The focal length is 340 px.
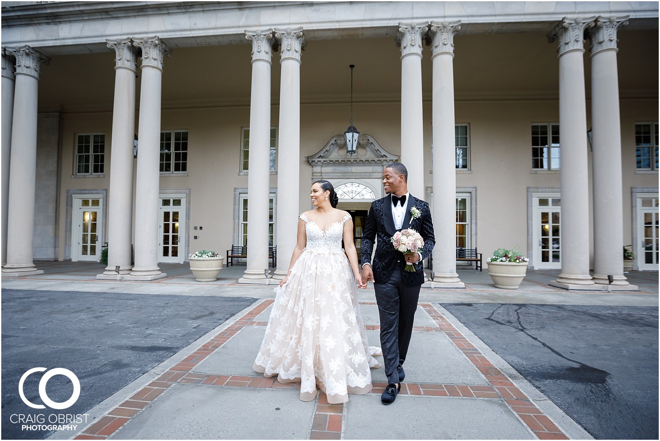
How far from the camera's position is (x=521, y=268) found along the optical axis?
8.20m

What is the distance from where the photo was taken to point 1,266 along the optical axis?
8375 millimetres

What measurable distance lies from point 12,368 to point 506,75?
14785mm

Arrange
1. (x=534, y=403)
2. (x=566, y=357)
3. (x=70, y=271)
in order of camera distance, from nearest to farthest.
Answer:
1. (x=534, y=403)
2. (x=566, y=357)
3. (x=70, y=271)

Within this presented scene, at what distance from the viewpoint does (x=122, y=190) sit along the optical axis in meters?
9.37

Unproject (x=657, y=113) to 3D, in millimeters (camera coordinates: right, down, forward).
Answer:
(13008, -4240, 13398)

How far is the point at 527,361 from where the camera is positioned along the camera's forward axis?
3559 mm

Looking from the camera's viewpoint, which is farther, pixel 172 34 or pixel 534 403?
pixel 172 34

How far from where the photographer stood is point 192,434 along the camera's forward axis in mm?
2174

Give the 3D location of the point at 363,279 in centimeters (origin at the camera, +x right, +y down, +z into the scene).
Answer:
(28, 49, 281)

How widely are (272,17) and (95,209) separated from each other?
1200 centimetres

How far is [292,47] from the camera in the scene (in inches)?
348

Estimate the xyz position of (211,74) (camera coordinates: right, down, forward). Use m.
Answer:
(-4.43, -5.47, 12.65)

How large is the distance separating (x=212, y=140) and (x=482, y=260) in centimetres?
1231

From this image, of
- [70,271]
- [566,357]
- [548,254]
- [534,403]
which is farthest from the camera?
[548,254]

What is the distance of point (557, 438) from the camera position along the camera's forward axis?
217cm

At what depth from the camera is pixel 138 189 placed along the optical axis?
927cm

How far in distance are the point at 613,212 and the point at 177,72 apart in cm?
1424

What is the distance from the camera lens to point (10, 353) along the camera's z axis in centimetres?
367

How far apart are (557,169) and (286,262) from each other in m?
11.5

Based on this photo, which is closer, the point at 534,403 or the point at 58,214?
the point at 534,403

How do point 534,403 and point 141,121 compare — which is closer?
point 534,403

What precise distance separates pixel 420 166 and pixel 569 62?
4.58 m
